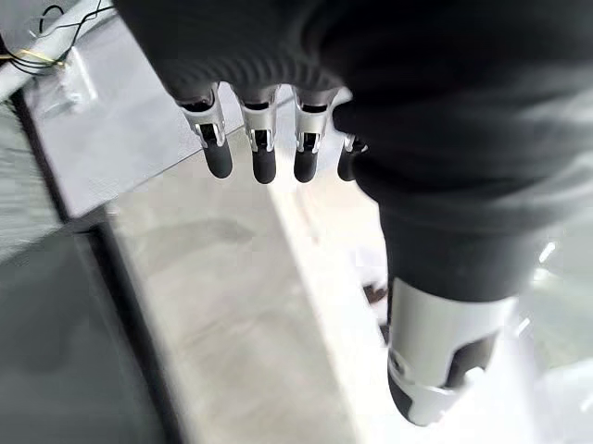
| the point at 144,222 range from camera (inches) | 10.6 |
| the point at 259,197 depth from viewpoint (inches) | 9.9 |
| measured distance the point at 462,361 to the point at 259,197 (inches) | 7.9 |
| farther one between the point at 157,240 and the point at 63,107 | point at 63,107 |
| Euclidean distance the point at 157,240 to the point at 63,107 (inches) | 31.4 |
